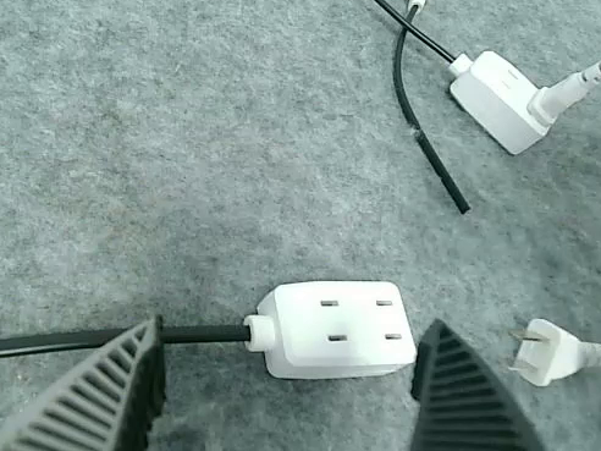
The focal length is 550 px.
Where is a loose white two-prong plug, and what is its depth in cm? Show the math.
Location: (545, 355)
Opposite edges: (552, 382), (572, 335)
Size in pixels = sqrt((572 - 552)^2 + (382 - 335)^2) = 51 px
Physical size: about 2.0 cm
Depth = focal length * physical size / size in pixels = 550 * 2.0 / 51 = 21.6 cm
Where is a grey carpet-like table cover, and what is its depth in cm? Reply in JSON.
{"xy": [80, 126], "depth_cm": 20.7}
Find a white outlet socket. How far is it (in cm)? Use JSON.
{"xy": [335, 329], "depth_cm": 17.8}
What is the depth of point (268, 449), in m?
0.173
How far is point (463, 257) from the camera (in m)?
0.236
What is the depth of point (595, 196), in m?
0.284
